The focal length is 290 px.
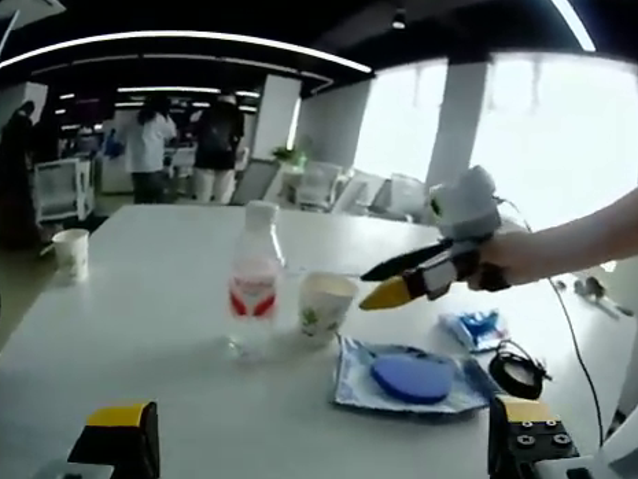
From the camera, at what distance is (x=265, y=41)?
3.570m

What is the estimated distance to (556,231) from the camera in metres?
0.243

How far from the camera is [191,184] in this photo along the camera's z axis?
8.763 ft

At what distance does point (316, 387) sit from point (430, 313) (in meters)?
0.309

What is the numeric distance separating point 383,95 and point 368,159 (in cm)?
110.2

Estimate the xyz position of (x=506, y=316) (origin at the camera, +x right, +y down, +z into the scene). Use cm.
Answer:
(43.8, 16.2, 55.7)

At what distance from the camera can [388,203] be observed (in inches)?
96.49

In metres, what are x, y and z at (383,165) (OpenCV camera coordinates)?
(0.933, -1.095, 4.096)

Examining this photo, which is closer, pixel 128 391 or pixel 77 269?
pixel 128 391

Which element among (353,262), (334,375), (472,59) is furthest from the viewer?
(472,59)

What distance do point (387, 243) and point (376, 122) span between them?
151.70 inches

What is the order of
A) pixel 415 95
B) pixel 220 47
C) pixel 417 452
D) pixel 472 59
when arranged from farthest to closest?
pixel 220 47 > pixel 415 95 > pixel 472 59 > pixel 417 452

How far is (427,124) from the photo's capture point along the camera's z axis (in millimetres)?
3335

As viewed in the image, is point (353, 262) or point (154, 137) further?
point (154, 137)

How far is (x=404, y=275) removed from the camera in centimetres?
27.1

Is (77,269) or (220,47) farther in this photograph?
(220,47)

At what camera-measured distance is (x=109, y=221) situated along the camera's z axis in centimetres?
69.8

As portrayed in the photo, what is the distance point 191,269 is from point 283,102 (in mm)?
5695

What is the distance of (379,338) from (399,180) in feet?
7.358

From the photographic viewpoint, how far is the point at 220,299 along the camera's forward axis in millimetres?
424

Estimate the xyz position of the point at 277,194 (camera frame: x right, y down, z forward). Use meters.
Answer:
(-0.477, -0.537, 3.377)

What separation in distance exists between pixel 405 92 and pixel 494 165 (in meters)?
1.887

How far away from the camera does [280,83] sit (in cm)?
527.0
